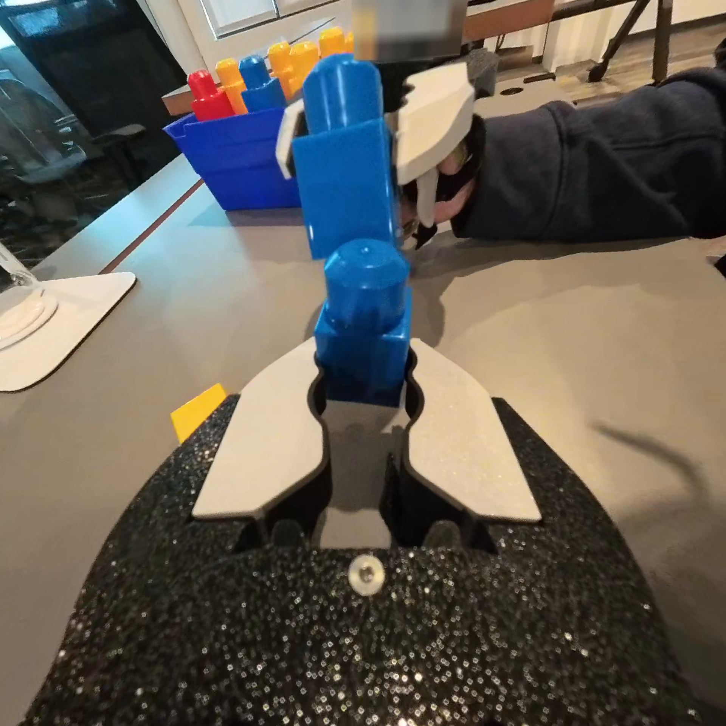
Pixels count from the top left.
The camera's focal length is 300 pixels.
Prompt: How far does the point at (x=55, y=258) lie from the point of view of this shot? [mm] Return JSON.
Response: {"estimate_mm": 455}

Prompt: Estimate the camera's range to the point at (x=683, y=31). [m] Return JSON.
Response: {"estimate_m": 2.642}

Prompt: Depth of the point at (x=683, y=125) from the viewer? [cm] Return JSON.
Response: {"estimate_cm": 19.4}

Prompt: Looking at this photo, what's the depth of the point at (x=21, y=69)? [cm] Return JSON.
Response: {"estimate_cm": 254.1}

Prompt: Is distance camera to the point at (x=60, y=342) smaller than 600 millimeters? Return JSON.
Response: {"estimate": true}

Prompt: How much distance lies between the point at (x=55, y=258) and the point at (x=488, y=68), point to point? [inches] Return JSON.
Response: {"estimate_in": 24.0}

